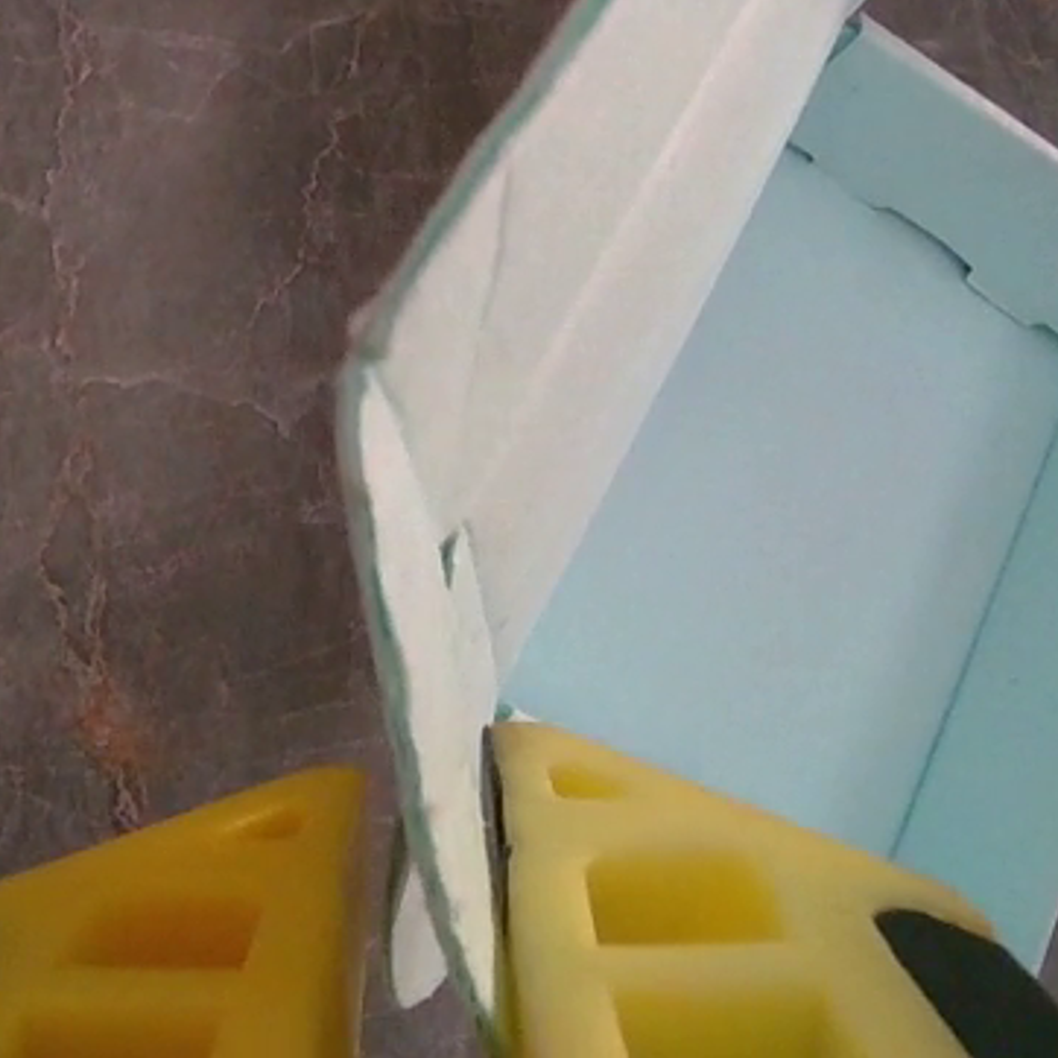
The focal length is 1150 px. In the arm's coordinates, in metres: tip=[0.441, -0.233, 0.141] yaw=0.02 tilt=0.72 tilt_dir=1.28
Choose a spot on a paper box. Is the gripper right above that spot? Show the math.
Paper box: at (778, 401)
Spot straight below the gripper: (259, 704)
Offset right in the picture ≈ 0.108 m
Offset up in the picture ≈ 0.059 m
Picture right, in the arm's axes = (cos(yaw), sin(yaw)) = (cos(0.02), sin(0.02)) = (1.000, 0.020)
Picture up, in the arm's axes = (-sin(yaw), cos(yaw)) = (-0.020, 1.000)
Move = offset right * picture right + offset up * picture up = 0.108 * (1.000, 0.020) + 0.059 * (-0.020, 1.000) = (0.107, 0.061) m
New position = tip + move = (0.441, -0.233) + (0.107, 0.061) = (0.548, -0.172) m
Distance to move = sqrt(0.107^2 + 0.061^2) = 0.123 m
Lined up (within 0.02 m)? 0.123 >= 0.02, so no
